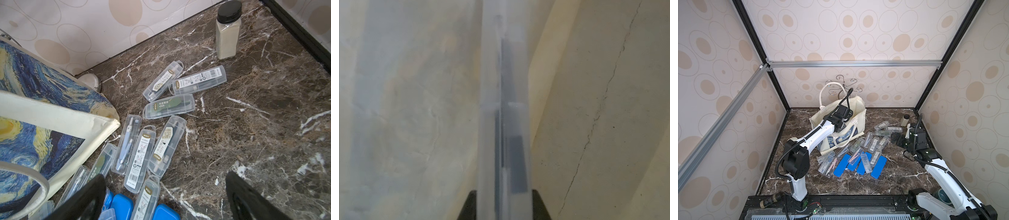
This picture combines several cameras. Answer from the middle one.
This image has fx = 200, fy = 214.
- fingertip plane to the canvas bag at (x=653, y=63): 12.1 cm
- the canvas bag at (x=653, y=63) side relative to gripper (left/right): right
